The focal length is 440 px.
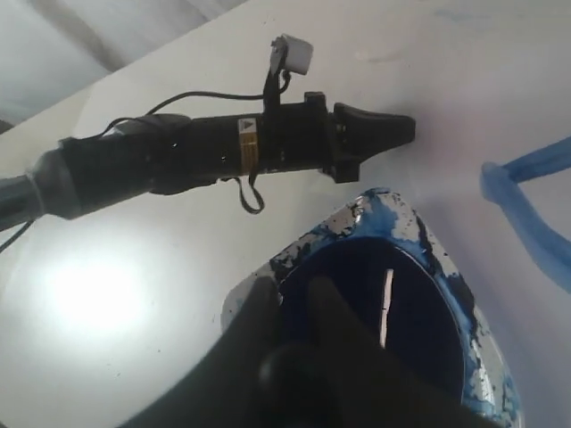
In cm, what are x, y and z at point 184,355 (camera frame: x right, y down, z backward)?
(-11.8, 18.9, -52.1)

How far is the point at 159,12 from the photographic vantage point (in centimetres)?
102.9

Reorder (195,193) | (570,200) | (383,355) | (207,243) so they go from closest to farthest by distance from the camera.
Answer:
(383,355), (570,200), (207,243), (195,193)

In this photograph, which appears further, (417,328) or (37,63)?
(37,63)

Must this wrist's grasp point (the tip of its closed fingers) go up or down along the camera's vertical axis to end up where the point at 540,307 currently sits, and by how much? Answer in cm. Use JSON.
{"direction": "down", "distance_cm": 4.3}

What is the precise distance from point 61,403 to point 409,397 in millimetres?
736

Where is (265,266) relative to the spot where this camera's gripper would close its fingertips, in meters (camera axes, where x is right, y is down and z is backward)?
(-0.022, 0.041, -0.342)

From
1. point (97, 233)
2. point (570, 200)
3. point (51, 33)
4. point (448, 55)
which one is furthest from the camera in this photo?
point (51, 33)

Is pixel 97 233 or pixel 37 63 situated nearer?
pixel 97 233

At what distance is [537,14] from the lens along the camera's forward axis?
399mm

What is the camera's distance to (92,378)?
627 millimetres

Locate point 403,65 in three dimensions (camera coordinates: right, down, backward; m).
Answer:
(0.130, -0.141, -0.482)

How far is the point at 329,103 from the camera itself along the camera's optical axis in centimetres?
53.7

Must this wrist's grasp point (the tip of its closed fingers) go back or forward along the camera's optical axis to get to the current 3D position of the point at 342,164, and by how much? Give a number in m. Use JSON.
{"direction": "forward", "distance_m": 0.223}

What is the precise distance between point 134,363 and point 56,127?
977 millimetres

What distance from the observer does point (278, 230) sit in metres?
0.503

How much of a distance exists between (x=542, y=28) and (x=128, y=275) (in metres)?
0.611

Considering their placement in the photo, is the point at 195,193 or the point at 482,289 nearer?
the point at 482,289

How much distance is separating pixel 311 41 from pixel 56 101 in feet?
4.028

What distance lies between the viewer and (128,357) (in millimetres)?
591

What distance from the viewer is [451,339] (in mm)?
324

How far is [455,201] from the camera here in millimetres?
376

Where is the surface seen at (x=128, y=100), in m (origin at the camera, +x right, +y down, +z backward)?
(-0.356, -0.216, -1.006)

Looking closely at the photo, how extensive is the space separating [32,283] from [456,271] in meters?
0.882

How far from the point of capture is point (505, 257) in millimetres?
332

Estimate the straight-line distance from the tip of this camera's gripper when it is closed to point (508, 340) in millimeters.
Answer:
251

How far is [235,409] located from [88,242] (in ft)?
2.758
